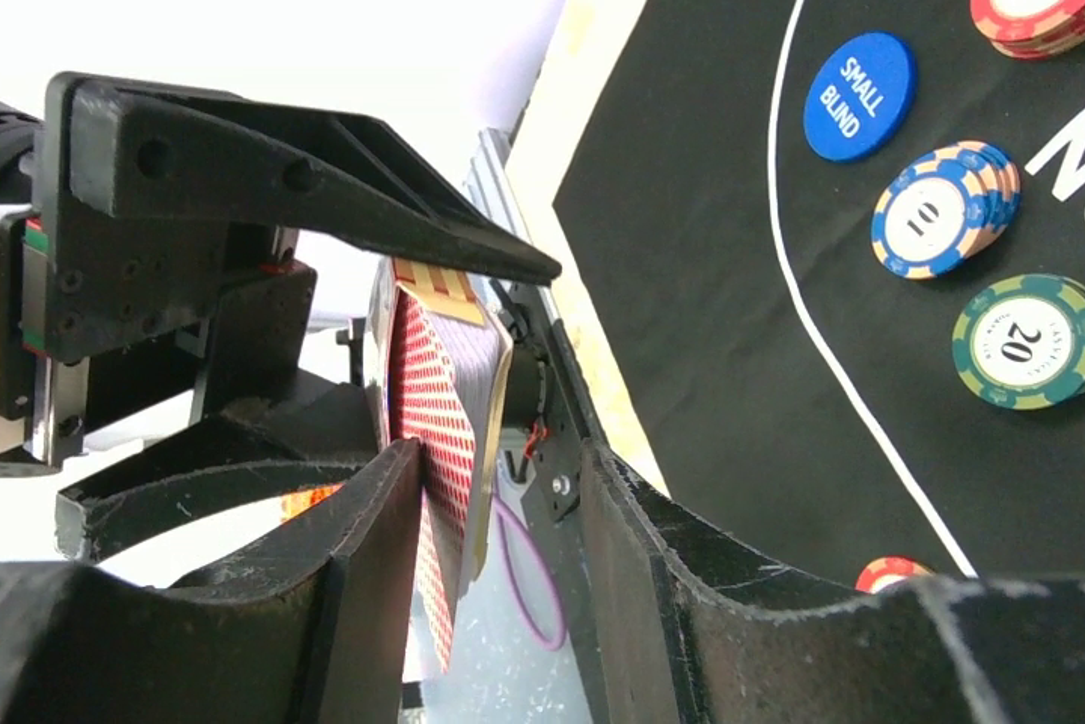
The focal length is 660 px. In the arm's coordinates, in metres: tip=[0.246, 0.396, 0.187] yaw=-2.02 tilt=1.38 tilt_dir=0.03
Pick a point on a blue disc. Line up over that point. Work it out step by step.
Blue disc: pixel (865, 82)
Where the gripper would land: (983, 499)
Gap right in the picture ~ -0.008 m
Gap up in the picture ~ 0.162 m
Picture right, in the arm's axes = (cos(yaw), sin(yaw)) = (cos(-2.02), sin(-2.02)) = (-0.434, -0.901)
Picture up, in the arm's axes = (-sin(yaw), cos(yaw)) = (0.901, -0.434)
Move = gap right * picture right + gap up * picture up = -0.008 * (-0.434, -0.901) + 0.162 * (0.901, -0.434) = (0.149, -0.063) m
New position = tip + move = (0.246, 0.396) + (0.149, -0.063) = (0.395, 0.333) m
Length of the move = sqrt(0.149**2 + (-0.063)**2) = 0.162 m
Lined up before the move (within 0.02 m)? 0.162 >= 0.02, so no
